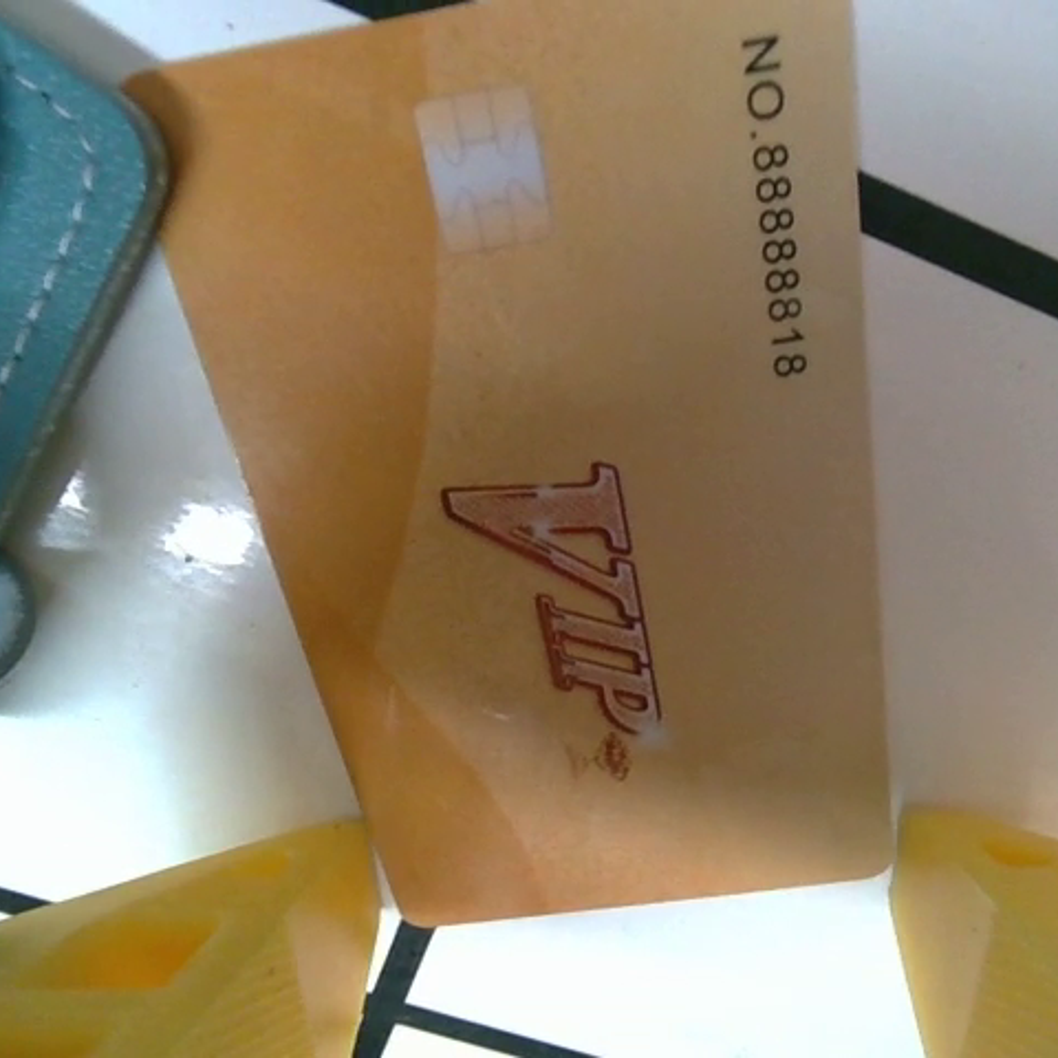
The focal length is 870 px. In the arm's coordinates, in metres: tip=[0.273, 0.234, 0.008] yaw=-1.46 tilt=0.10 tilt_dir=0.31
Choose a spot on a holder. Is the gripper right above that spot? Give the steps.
Holder: at (7, 287)
Going straight down, the gripper lands at: (633, 859)
Gap right in the picture ≈ -0.047 m
Gap up in the picture ≈ 0.061 m
Picture right, in the arm's axes = (cos(yaw), sin(yaw)) = (cos(-1.46), sin(-1.46)) = (0.111, -0.994)
Picture up, in the arm's axes = (-sin(yaw), cos(yaw)) = (0.994, 0.111)
Move = gap right × picture right + gap up × picture up = -0.047 × (0.111, -0.994) + 0.061 × (0.994, 0.111) = (0.055, 0.053) m
New position = tip + move = (0.273, 0.234) + (0.055, 0.053) = (0.328, 0.287) m
Length of the move = √(0.055² + 0.053²) = 0.076 m
Lined up (within 0.02 m)? 0.076 ≥ 0.02, so no
